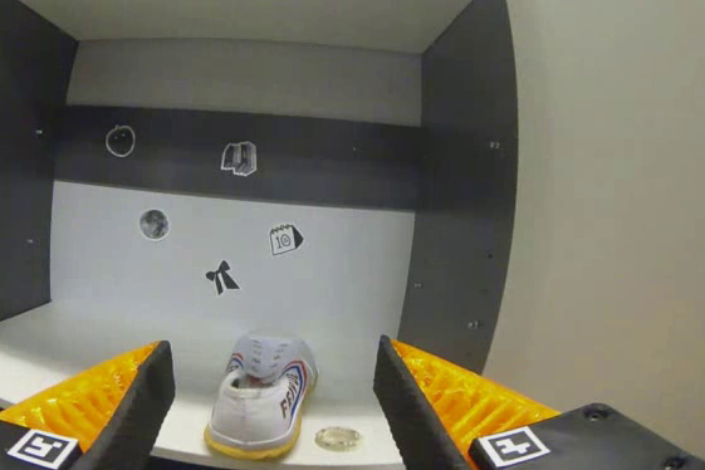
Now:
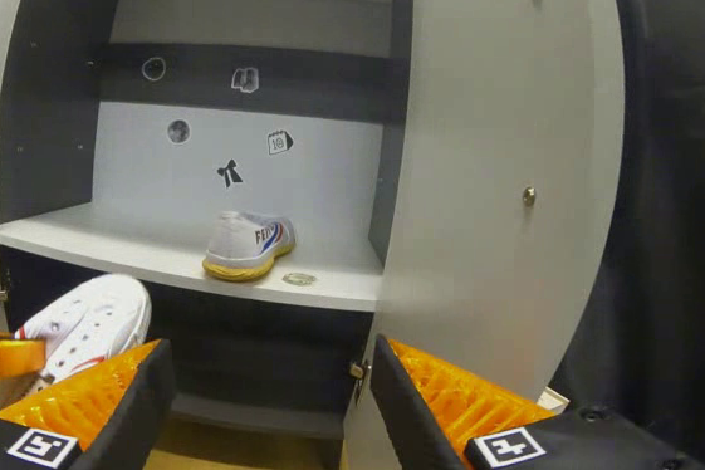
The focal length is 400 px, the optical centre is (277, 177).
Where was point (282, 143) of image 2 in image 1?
[288, 241]
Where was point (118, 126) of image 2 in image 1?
[78, 215]
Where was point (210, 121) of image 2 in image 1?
[195, 211]
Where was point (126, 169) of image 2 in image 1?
[88, 268]
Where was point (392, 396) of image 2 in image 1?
on the gripper
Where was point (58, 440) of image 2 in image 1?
on the gripper
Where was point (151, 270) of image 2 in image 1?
hidden
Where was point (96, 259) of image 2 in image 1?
hidden
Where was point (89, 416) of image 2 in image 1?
on the gripper
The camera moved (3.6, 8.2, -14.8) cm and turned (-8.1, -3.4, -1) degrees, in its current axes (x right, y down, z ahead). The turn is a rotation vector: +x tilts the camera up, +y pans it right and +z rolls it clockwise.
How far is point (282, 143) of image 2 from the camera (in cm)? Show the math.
Match in image 1: (288, 241)
Lens distortion: too large to triangulate
Estimated depth ≈ 64.1 cm
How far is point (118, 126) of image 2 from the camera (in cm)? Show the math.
Match in image 1: (78, 215)
Lens distortion: too large to triangulate
Estimated depth ≈ 66.4 cm
